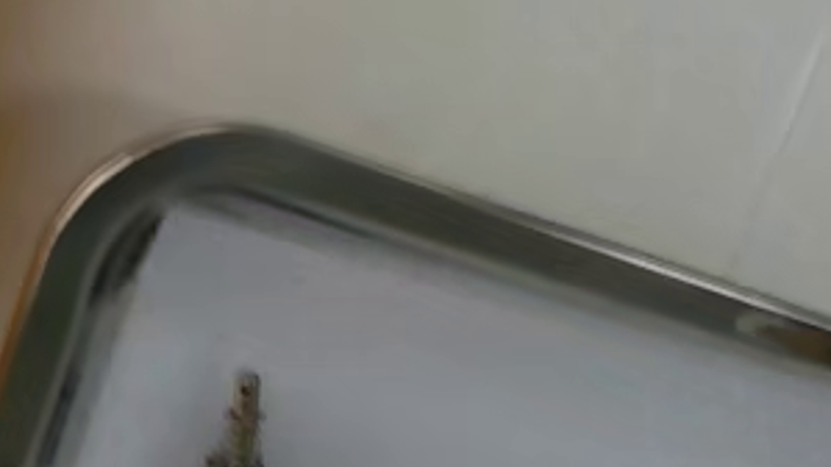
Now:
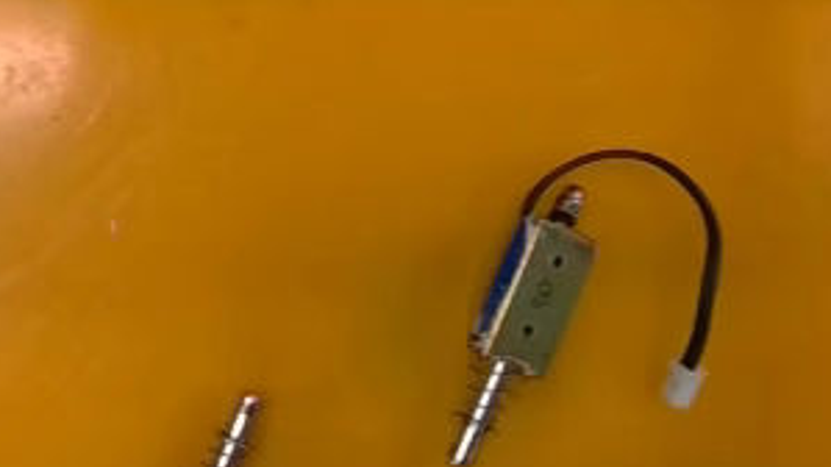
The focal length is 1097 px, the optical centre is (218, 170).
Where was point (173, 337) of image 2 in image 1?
out of view
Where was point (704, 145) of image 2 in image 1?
out of view
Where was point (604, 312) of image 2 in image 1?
out of view
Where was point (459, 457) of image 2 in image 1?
out of view
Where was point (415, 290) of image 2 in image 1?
out of view
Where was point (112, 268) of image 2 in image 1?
out of view
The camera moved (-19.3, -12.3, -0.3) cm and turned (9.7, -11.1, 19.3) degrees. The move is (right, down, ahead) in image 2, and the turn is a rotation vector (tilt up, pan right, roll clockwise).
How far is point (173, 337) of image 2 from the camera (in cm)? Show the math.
Match in image 1: out of view, so can't triangulate
Estimated depth ≈ 22.6 cm
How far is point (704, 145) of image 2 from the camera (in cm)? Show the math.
Match in image 1: out of view, so can't triangulate
Estimated depth ≈ 23.5 cm
